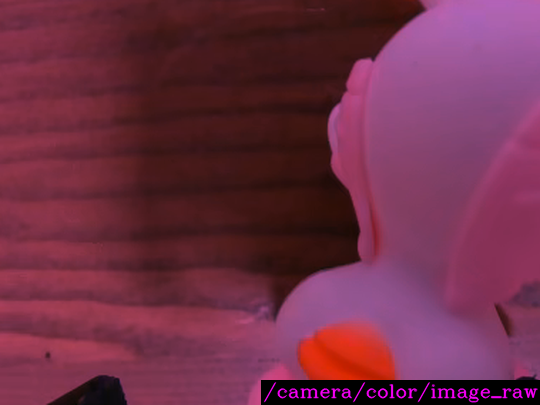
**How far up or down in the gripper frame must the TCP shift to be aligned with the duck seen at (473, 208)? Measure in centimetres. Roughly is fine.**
4 up

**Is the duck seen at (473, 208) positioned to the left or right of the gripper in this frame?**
right

